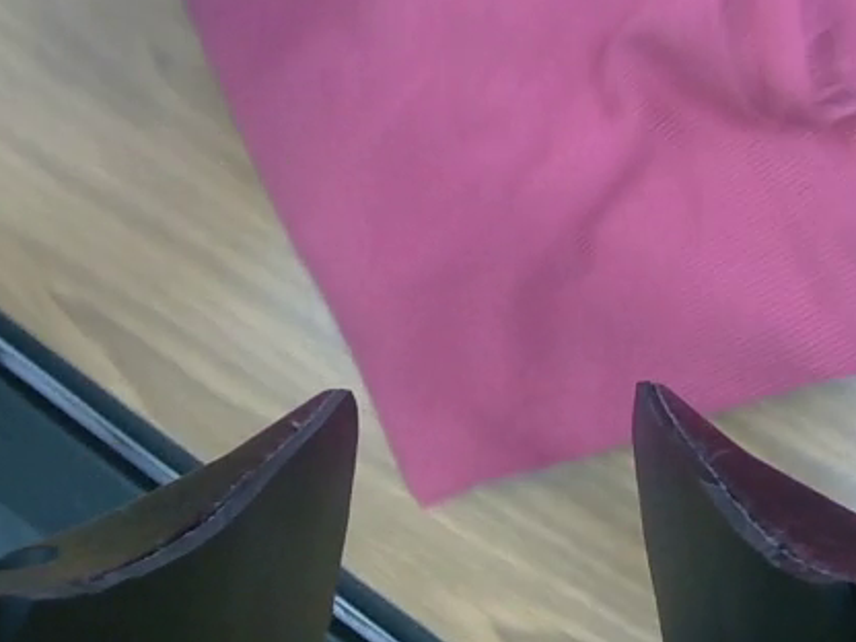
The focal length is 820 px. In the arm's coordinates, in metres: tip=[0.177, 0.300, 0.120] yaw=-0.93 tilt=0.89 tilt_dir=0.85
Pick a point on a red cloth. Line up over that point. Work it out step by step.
Red cloth: pixel (624, 91)
Where the gripper would land: (582, 365)
Offset right in the picture ≈ 0.014 m
Offset up in the picture ≈ 0.078 m
Picture right, in the arm's axes = (cos(yaw), sin(yaw)) = (cos(-0.93), sin(-0.93)) = (0.598, -0.802)
Picture up, in the arm's axes = (-sin(yaw), cos(yaw)) = (0.802, 0.598)
Move = offset right × picture right + offset up × picture up = 0.014 × (0.598, -0.802) + 0.078 × (0.802, 0.598) = (0.071, 0.035) m
New position = tip + move = (0.177, 0.300) + (0.071, 0.035) = (0.248, 0.335) m
Distance to move = √(0.071² + 0.035²) = 0.079 m
Lined up before the move (within 0.02 m)? 0.079 ≥ 0.02, so no
